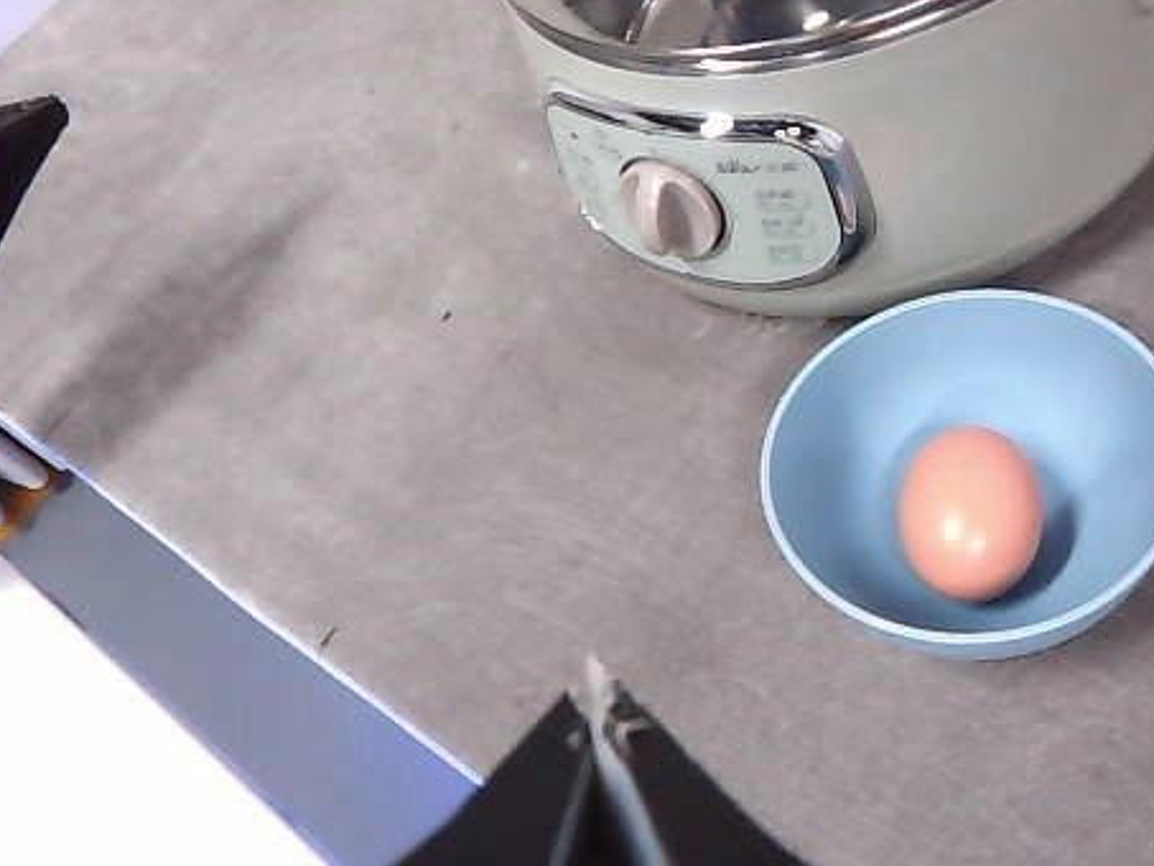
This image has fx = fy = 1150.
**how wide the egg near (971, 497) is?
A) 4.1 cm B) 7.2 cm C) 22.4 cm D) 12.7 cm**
A

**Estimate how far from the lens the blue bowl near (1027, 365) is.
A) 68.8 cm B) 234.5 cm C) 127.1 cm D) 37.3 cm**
D

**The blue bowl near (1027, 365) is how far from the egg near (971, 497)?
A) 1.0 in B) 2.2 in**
B

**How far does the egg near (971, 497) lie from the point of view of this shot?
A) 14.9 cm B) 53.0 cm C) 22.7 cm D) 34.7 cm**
D

